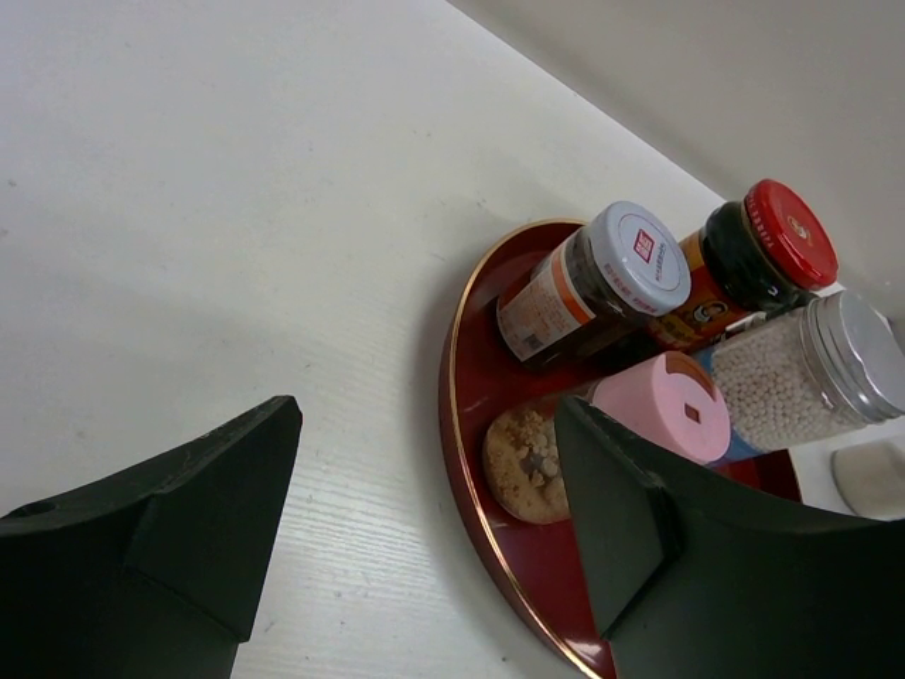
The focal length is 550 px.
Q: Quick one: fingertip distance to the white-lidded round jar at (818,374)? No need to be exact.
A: About 18 cm
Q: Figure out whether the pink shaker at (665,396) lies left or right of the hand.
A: Right
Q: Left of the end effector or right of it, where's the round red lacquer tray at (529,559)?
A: Right
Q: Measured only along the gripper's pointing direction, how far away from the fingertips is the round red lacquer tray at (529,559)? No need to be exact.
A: About 1 cm
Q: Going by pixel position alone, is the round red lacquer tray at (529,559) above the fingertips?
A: No
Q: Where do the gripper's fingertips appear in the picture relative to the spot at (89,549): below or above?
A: Above
